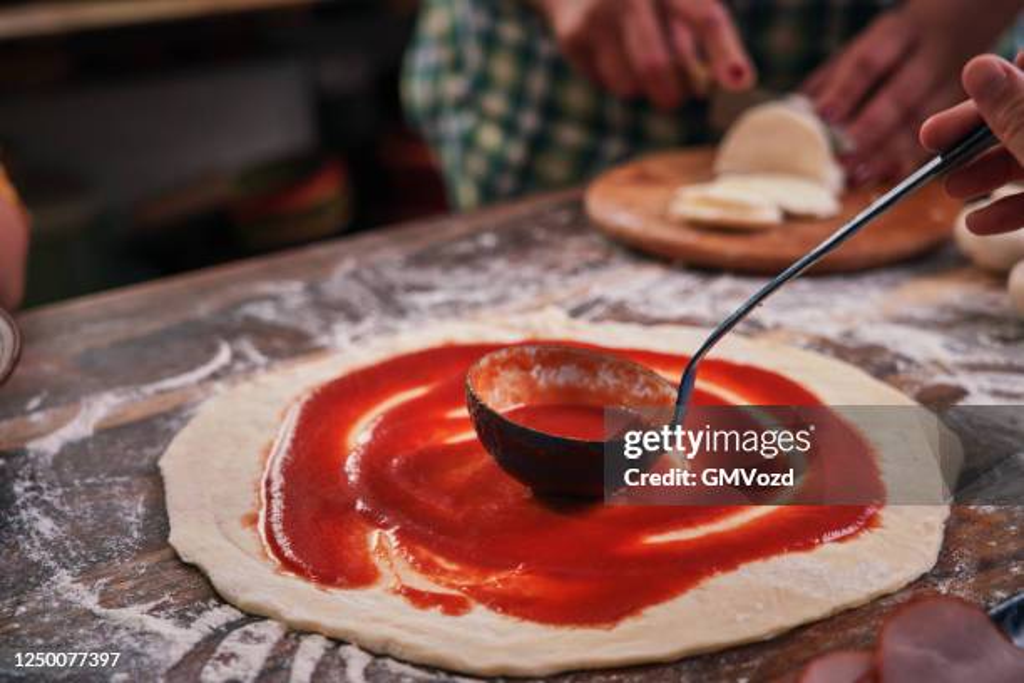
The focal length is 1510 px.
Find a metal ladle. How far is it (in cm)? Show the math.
Location: (588, 457)
Endpoints: (492, 452), (994, 141)
Size in the image = sqrt((994 - 492)^2 + (452 - 141)^2) = 591 px
Physical size ≈ 25.1 cm
Distance from the camera = focal length * physical size / size in the image = 1510 * 25.1 / 591 = 64.1 cm
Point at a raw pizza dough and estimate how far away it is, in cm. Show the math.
Location: (516, 643)
Endpoints: (168, 509), (937, 543)
Size in the image = sqrt((937 - 168)^2 + (543 - 509)^2) = 770 px
Physical size ≈ 31.4 cm
Distance from the camera = focal length * physical size / size in the image = 1510 * 31.4 / 770 = 61.6 cm
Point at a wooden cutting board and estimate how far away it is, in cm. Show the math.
Location: (760, 250)
Endpoints: (586, 206), (944, 240)
Size in the image = sqrt((944 - 586)^2 + (240 - 206)^2) = 360 px
Physical size ≈ 22.7 cm
Distance from the camera = focal length * physical size / size in the image = 1510 * 22.7 / 360 = 95.2 cm
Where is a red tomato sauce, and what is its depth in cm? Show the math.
Location: (487, 518)
Endpoints: (266, 487), (874, 523)
Size in the image = sqrt((874 - 266)^2 + (523 - 487)^2) = 609 px
Physical size ≈ 26.2 cm
Distance from the camera = focal length * physical size / size in the image = 1510 * 26.2 / 609 = 65.0 cm
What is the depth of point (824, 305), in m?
0.876
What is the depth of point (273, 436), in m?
0.726
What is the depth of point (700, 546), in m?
0.635
